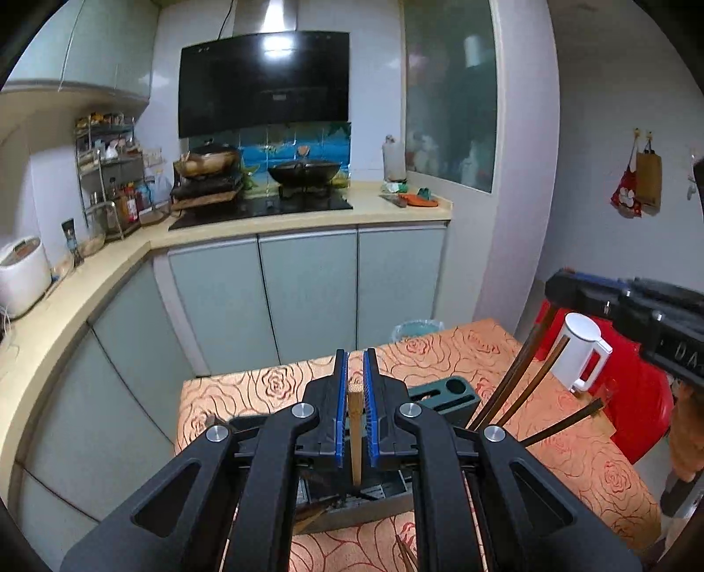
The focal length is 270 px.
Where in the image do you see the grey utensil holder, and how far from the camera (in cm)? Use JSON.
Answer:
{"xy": [445, 396], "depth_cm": 20.6}

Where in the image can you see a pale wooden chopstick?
(354, 434)

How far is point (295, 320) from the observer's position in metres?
1.111

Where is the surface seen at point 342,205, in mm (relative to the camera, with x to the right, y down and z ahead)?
(-36, -347, 1055)

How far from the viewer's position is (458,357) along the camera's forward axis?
1.541 ft

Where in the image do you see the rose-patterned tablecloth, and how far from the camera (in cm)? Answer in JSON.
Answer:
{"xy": [264, 387], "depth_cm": 40.6}

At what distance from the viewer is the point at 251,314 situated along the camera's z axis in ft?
3.428

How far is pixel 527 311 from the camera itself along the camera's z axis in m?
1.614

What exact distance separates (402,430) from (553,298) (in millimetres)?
110

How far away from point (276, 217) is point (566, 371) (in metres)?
1.075

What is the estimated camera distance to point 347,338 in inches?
48.17

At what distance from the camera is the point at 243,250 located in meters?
0.905

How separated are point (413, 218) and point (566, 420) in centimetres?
94.9

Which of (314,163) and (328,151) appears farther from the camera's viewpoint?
(328,151)

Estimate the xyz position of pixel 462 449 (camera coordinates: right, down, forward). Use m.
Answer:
(0.033, 0.046, 0.065)

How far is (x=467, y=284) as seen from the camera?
0.985m

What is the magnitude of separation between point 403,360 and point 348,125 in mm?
1275

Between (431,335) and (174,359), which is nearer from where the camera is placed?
(431,335)

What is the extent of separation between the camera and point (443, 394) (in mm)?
209

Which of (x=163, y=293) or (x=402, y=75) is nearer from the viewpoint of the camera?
(x=163, y=293)
